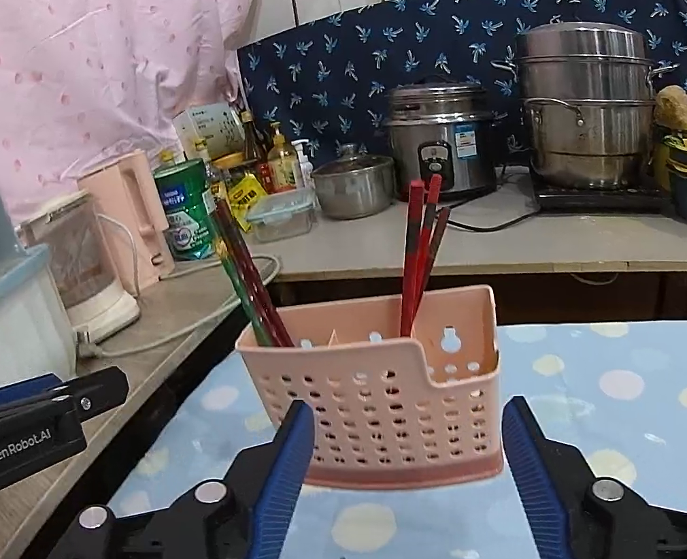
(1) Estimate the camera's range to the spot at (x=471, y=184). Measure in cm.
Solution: The spot at (x=471, y=184) sits about 87.5 centimeters away.
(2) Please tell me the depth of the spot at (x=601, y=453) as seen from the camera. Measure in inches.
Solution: Roughly 11.1 inches from the viewpoint.
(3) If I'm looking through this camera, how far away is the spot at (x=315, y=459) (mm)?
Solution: The camera is 332 millimeters from the spot at (x=315, y=459).
